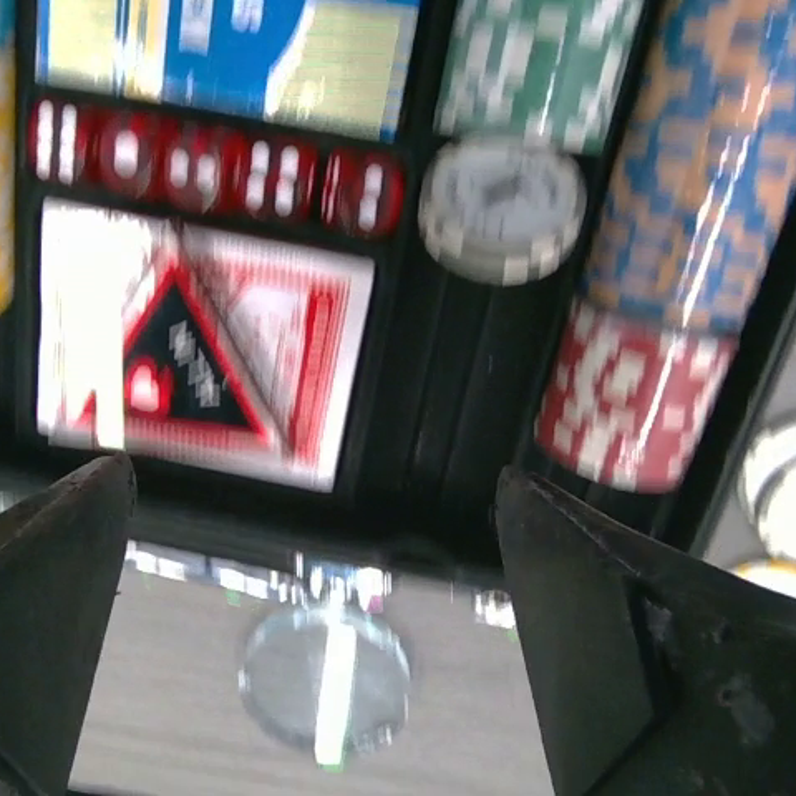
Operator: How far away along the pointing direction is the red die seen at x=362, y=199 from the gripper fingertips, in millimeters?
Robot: 72 millimeters
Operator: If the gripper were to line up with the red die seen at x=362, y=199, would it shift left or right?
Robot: right
